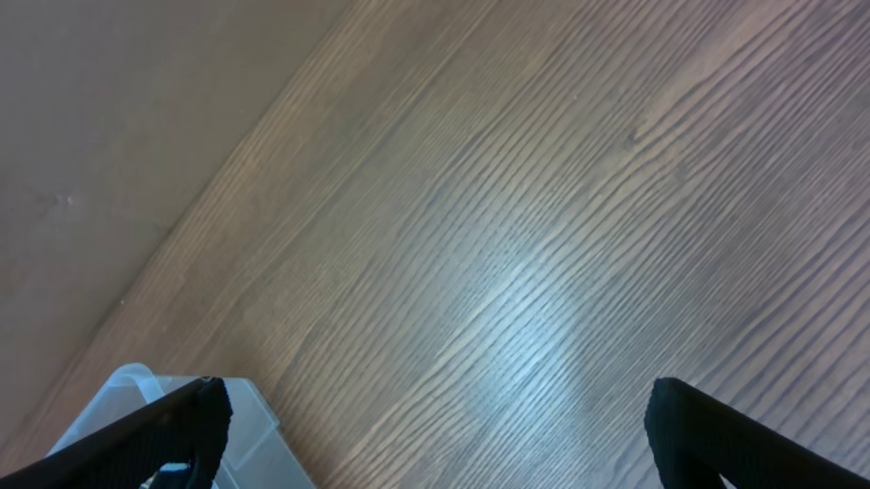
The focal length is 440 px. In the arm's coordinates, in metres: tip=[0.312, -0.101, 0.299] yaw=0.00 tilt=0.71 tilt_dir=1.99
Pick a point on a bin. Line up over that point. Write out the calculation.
Bin: pixel (129, 387)
Where the gripper would land: (552, 352)
Gap right in the picture ~ -0.343 m
Gap up in the picture ~ -0.032 m
Picture right, in the arm's axes = (cos(yaw), sin(yaw)) = (cos(0.00), sin(0.00)) = (1.000, 0.000)
Picture up, in the arm's axes = (-sin(yaw), cos(yaw)) = (0.000, 1.000)
Move = gap right * picture right + gap up * picture up = -0.343 * (1.000, 0.000) + (-0.032) * (0.000, 1.000) = (-0.343, -0.032) m
New position = tip + move = (0.312, -0.101) + (-0.343, -0.032) = (-0.031, -0.133) m
Distance to move = sqrt((-0.343)**2 + (-0.032)**2) = 0.344 m
Lined up before moving (within 0.02 m)? 0.344 >= 0.02, so no
